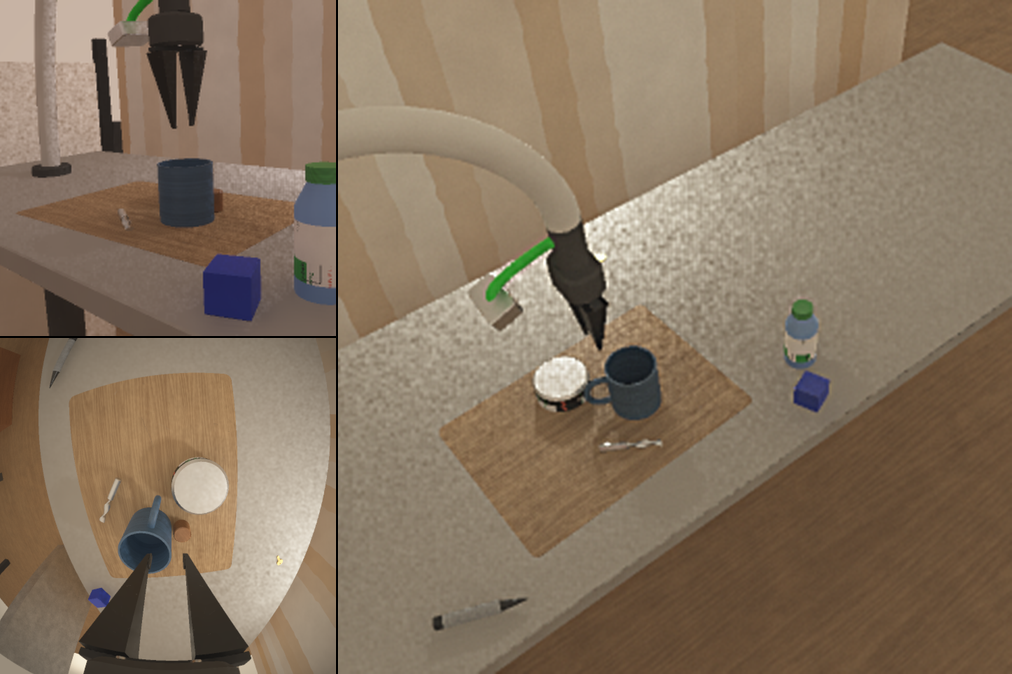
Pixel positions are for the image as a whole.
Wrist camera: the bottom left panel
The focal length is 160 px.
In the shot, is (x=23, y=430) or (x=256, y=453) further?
(x=23, y=430)

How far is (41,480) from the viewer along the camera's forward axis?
38.22 inches

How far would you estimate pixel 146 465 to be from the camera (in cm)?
24.8

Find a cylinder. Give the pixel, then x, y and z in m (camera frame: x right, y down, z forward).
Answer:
(181, 531), at (0.022, 0.040, 0.255)

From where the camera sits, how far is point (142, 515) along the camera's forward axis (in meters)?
0.245

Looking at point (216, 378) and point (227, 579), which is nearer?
point (216, 378)

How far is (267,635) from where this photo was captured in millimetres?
574

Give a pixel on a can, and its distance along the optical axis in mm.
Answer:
[199, 486], 223 mm

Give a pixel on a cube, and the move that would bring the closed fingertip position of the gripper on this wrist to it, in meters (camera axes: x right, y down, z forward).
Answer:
(99,598), offset (-0.170, 0.173, 0.169)

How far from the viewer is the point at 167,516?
0.279 metres

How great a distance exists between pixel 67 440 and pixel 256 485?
0.345m

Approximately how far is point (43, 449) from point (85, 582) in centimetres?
32.6

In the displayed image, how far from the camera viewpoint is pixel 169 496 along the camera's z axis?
26.6cm

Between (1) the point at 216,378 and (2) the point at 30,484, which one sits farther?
(2) the point at 30,484

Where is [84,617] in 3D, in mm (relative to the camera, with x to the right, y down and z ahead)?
(-835, 1066, 1163)

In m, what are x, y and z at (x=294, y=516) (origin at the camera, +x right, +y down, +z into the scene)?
(0.276, 0.024, 0.276)

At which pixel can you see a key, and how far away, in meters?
(278, 560), 0.316 meters

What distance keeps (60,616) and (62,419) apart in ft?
4.453

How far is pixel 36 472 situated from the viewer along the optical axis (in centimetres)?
94.5

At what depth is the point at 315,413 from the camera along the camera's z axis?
19.1 cm

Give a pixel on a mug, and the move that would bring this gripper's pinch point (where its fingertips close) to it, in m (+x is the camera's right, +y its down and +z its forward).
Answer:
(147, 541), offset (-0.038, 0.017, 0.136)

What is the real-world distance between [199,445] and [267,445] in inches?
4.86
